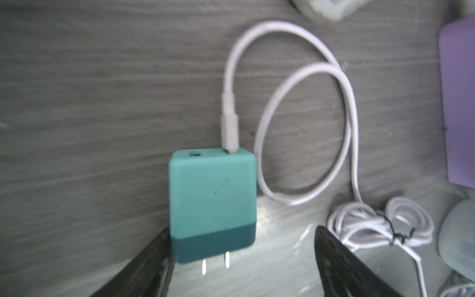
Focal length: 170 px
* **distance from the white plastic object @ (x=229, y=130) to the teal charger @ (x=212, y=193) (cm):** 2.9
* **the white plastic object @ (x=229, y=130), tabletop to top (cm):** 1.8
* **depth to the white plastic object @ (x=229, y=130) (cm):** 8.2
